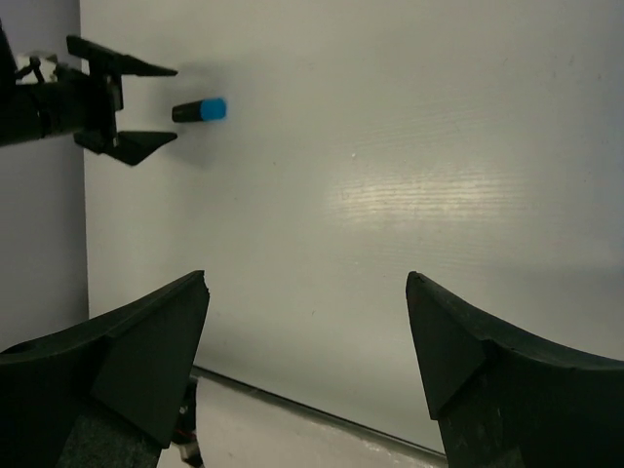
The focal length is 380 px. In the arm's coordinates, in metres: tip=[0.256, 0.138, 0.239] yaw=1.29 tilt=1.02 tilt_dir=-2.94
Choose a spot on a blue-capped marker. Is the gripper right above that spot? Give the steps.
Blue-capped marker: at (209, 109)
Where the gripper would land: (472, 252)
Gap right in the picture ~ -0.320 m
Gap up in the picture ~ 0.173 m
Picture right, in the arm's axes = (cos(yaw), sin(yaw)) = (cos(1.29), sin(1.29)) = (0.277, 0.961)
Picture up, in the arm's axes = (-sin(yaw), cos(yaw)) = (-0.961, 0.277)
Move = gap right * picture right + gap up * picture up = -0.320 * (0.277, 0.961) + 0.173 * (-0.961, 0.277) = (-0.255, -0.260) m
Goal = tip + move = (0.256, 0.138) + (-0.255, -0.260) = (0.001, -0.122) m
Distance to move = sqrt((-0.255)**2 + (-0.260)**2) = 0.364 m
Lined up (within 0.02 m)? 0.364 >= 0.02, so no
